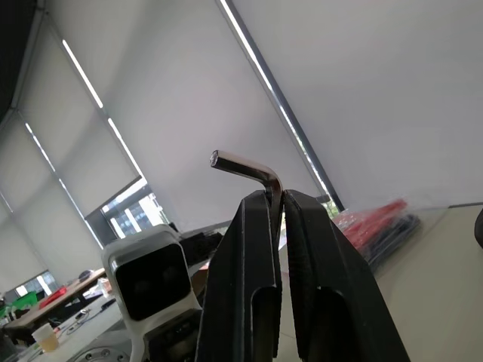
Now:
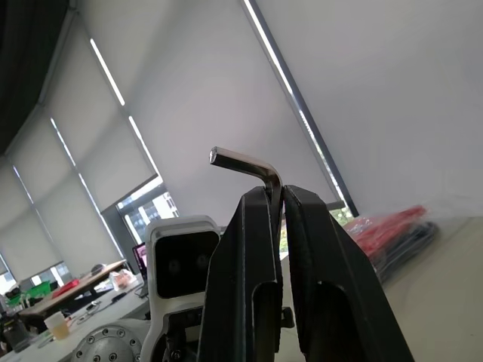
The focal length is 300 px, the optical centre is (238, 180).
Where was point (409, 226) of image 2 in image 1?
[391, 220]
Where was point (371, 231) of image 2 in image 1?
[356, 228]
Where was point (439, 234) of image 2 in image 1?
[420, 227]
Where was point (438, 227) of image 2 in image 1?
[419, 219]
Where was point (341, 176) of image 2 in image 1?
[324, 169]
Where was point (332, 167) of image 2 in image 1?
[315, 162]
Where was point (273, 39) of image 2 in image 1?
[250, 36]
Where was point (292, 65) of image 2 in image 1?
[270, 62]
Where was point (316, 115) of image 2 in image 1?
[297, 111]
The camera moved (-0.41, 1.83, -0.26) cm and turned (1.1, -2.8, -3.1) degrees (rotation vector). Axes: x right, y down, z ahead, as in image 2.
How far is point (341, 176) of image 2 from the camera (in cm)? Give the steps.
Match in image 1: (324, 169)
Lens distortion: small
Without the rotation = (324, 169) rotated by (-1.1, 2.8, 3.1) degrees = (340, 180)
Parallax in y = 180 - 176 = 4 px, too small to triangulate
Depth ≈ 109.9 cm
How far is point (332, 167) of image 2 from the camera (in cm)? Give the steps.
Match in image 1: (315, 162)
Lens distortion: small
Without the rotation = (315, 162) rotated by (-1.1, 2.8, 3.1) degrees = (331, 172)
Parallax in y = 172 - 167 = 5 px, too small to triangulate
Depth ≈ 115.4 cm
